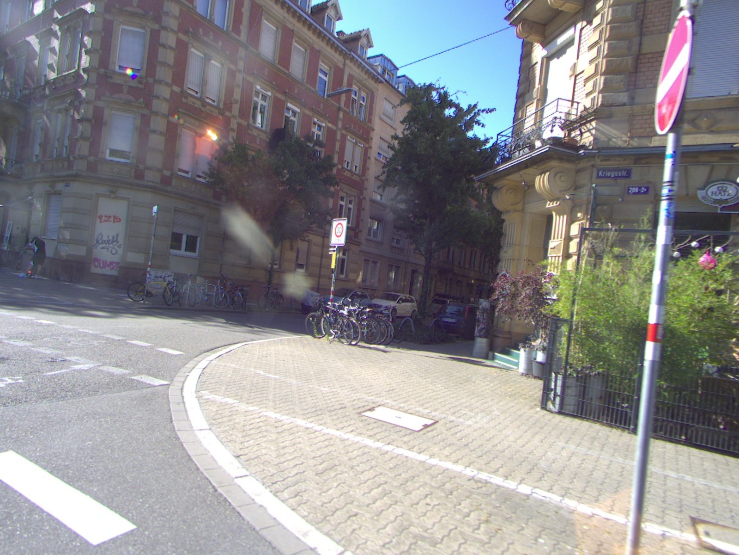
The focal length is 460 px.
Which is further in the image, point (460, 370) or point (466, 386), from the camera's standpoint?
point (460, 370)

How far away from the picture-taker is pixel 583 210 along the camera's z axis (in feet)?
30.7

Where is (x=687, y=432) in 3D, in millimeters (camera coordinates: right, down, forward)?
(3834, 1804, 5630)

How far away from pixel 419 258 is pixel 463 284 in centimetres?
1128

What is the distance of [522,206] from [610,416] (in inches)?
244

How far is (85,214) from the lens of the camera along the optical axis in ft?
61.5

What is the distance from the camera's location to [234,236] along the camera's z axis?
23.4m

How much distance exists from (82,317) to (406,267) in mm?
29847

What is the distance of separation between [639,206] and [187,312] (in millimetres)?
13357

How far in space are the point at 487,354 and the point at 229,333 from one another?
648cm

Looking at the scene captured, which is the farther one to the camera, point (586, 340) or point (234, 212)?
point (234, 212)

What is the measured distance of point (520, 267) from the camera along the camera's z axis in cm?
1142

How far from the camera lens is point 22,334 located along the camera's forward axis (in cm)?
755

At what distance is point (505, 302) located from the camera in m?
9.47

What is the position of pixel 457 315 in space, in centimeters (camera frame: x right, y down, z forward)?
(355, 149, 1853)

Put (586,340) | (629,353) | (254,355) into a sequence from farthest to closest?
(254,355) > (586,340) > (629,353)

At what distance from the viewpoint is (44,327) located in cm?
861

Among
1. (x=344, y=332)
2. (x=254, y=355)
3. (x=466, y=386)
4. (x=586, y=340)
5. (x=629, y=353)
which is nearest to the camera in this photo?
(x=629, y=353)

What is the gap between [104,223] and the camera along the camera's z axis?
19.0 meters

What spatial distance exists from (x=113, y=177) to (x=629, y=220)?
1892 centimetres

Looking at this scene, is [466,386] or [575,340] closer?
[575,340]

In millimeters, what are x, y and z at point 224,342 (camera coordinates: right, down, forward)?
(-3153, 1359, 9745)

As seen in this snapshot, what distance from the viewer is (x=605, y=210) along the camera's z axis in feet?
29.9
